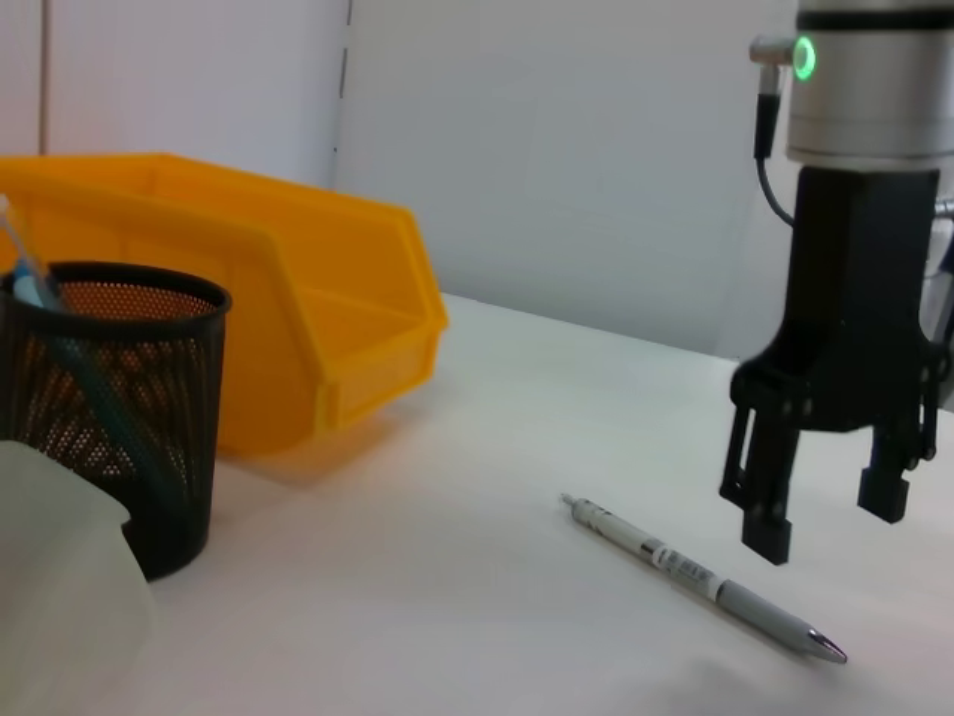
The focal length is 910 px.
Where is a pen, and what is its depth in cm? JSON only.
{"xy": [701, 576], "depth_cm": 39.8}
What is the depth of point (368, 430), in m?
0.517
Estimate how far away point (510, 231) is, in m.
0.867
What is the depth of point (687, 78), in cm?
79.1
